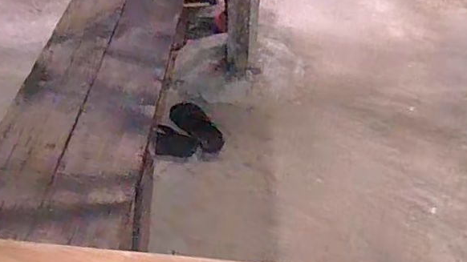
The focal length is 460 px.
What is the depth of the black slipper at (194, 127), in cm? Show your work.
Edge pixels: (173, 104), (221, 150)
Real size across the view ≈ 25.2 cm
Size in the image = √((221 − 173)² + (150 − 104)²) = 66 px
Distance = focal length × real size / size in the image = 460 × 25.2 / 66 = 175.6 cm
